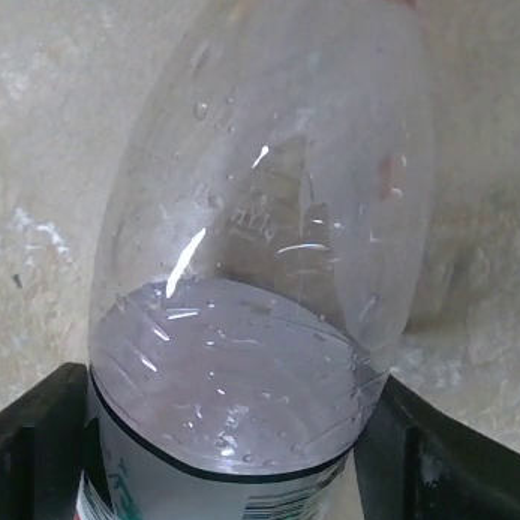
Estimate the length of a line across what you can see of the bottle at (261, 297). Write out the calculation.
Real size ≈ 8.5 cm
Edges: (95, 277), (406, 316)
Size in pixels = √((406 − 95)² + (316 − 277)²) = 313 px
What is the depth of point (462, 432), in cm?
10.1
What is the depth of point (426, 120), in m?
0.13
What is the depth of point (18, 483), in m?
0.10
